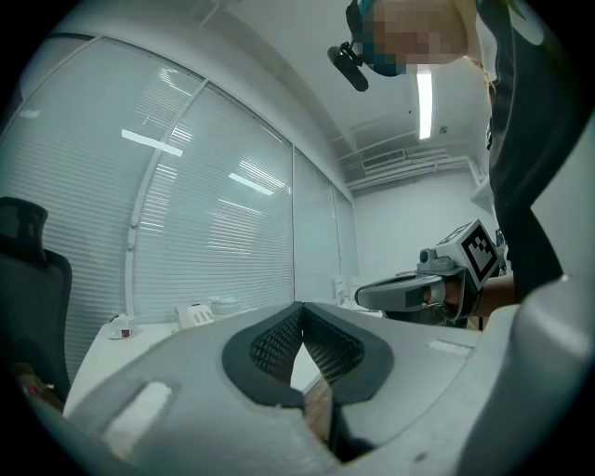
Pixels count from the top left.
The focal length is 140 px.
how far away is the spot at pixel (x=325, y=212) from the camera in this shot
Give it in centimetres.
188.8 centimetres.
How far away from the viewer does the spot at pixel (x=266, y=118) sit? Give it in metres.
1.110 metres.
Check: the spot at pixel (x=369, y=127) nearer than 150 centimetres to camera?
No.
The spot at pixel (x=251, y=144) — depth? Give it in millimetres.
989 millimetres.
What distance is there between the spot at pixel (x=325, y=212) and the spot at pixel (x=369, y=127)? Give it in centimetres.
189.9 centimetres.
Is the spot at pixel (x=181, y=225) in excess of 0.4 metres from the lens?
Yes.
